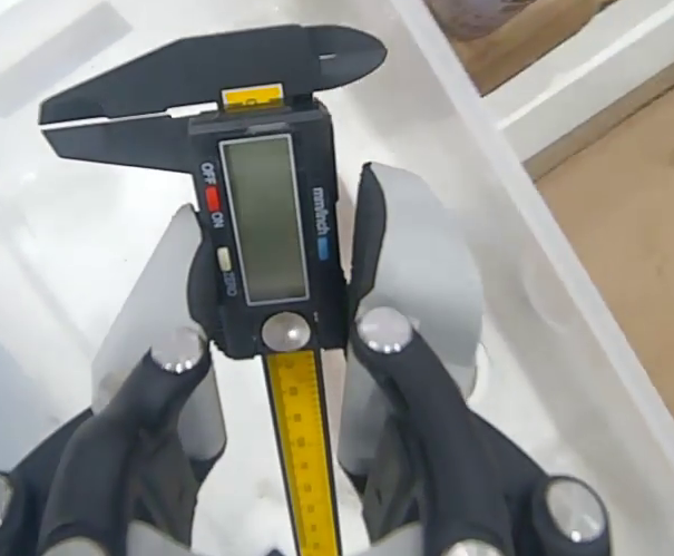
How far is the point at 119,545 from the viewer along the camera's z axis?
62 mm

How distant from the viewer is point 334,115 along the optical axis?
246 mm

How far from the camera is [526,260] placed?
190 millimetres

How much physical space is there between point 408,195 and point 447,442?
0.170ft

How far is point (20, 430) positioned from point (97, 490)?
0.227m

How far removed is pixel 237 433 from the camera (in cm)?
26.5

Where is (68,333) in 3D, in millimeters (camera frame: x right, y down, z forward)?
(-127, 27, 247)

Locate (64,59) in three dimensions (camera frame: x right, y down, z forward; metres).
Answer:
(-0.094, -0.075, 0.169)

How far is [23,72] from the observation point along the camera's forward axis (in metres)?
0.161

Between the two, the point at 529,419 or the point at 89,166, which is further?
the point at 529,419

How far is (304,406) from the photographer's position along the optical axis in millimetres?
129

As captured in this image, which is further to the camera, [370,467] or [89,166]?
[89,166]

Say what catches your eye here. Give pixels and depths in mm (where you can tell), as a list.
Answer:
- digital caliper [254,181]: 101 mm
- clear plastic bin [465,100]

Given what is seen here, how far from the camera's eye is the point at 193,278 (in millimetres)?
102

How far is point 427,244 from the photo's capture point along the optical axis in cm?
9.9

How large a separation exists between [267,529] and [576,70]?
27.3 centimetres

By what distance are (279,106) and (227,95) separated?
10mm

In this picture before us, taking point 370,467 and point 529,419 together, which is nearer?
point 370,467
